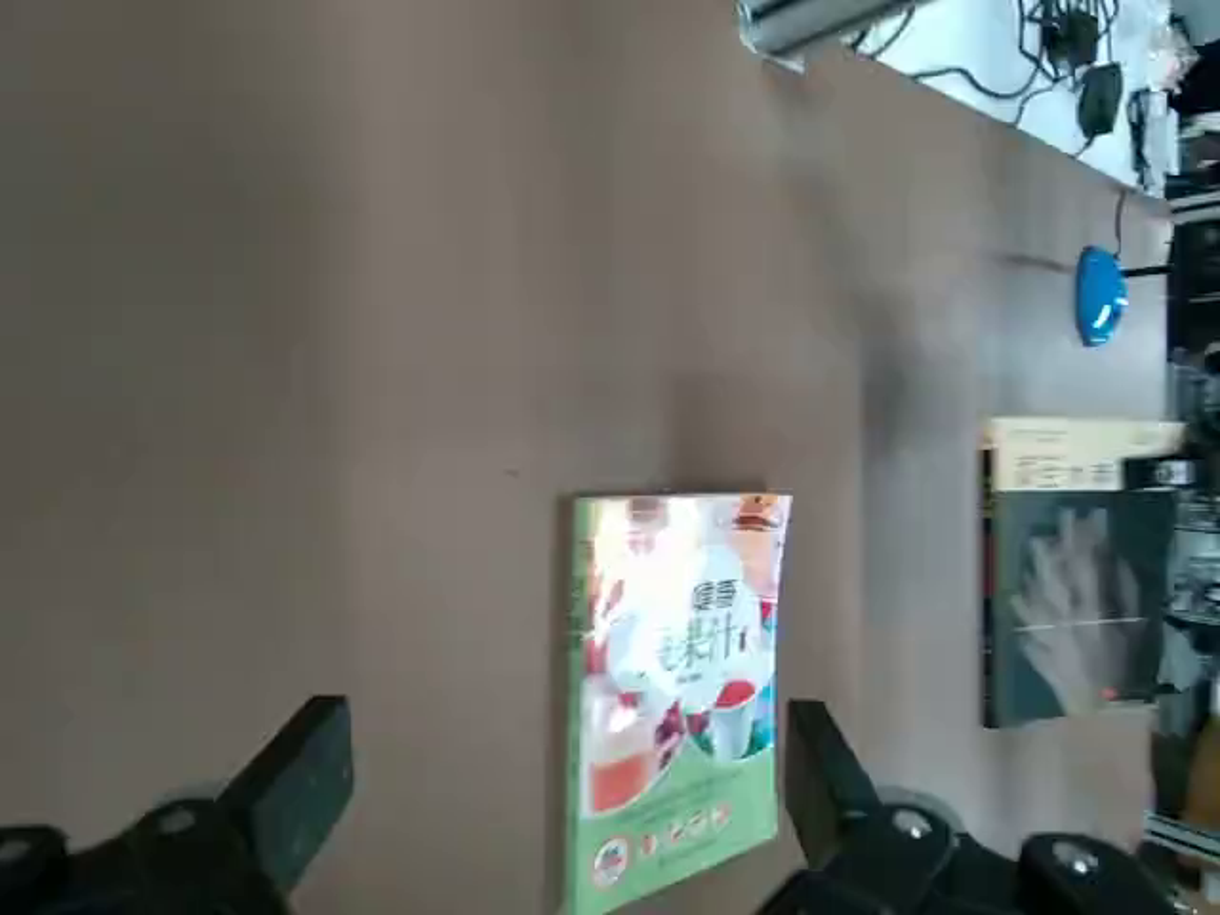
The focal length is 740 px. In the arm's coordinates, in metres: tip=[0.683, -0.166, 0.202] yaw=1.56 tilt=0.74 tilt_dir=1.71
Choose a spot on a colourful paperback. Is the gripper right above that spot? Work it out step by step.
Colourful paperback: pixel (675, 576)
Where the gripper would land: (277, 583)
Error right in the picture ~ 0.228 m
Error up in the picture ~ -0.023 m
Picture right, in the arm's axes = (cos(yaw), sin(yaw)) = (cos(1.56), sin(1.56)) = (0.011, 1.000)
Picture up, in the arm's axes = (-sin(yaw), cos(yaw)) = (-1.000, 0.011)
Move = error right * picture right + error up * picture up = 0.228 * (0.011, 1.000) + (-0.023) * (-1.000, 0.011) = (0.026, 0.228) m
Goal = tip + move = (0.683, -0.166) + (0.026, 0.228) = (0.709, 0.062) m
Length of the move = sqrt(0.026**2 + 0.228**2) = 0.229 m
Lined up (within 0.02 m)? 0.229 >= 0.02, so no
